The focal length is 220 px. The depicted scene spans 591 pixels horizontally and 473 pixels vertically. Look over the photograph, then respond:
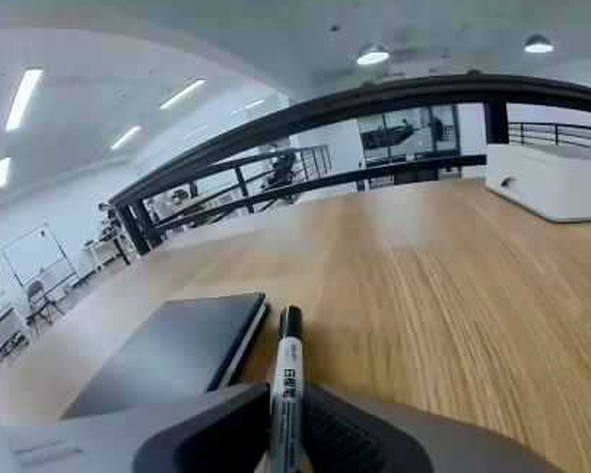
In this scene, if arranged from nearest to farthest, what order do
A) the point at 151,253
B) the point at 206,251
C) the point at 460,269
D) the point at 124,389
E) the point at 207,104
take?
the point at 124,389, the point at 460,269, the point at 206,251, the point at 151,253, the point at 207,104

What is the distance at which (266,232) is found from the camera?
43.8cm

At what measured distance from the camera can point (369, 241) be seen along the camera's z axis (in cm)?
28.1

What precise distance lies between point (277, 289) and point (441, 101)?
65.7cm

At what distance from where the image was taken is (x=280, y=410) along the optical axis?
8.4 centimetres

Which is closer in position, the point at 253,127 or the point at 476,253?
the point at 476,253

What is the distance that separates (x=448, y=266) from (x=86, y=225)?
7123 mm

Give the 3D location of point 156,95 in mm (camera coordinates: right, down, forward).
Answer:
(-3028, -3292, 4187)

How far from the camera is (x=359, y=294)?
0.613 feet

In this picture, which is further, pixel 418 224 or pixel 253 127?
pixel 253 127

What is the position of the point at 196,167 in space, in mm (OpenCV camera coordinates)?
(-357, -262, 767)

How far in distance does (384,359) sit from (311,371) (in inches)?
1.87

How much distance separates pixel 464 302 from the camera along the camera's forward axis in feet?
0.458

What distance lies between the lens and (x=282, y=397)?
90 mm

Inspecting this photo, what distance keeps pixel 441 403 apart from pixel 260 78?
4131 mm

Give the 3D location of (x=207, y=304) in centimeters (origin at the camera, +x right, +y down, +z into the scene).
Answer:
(-8.8, 6.6, 20.4)

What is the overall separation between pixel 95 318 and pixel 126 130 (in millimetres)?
6709

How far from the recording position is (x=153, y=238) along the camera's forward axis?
1025mm

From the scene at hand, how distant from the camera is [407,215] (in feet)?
1.095

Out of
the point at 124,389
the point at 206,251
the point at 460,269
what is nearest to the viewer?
the point at 124,389

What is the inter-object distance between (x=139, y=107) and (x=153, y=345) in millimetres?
6241

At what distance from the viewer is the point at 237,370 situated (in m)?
0.133
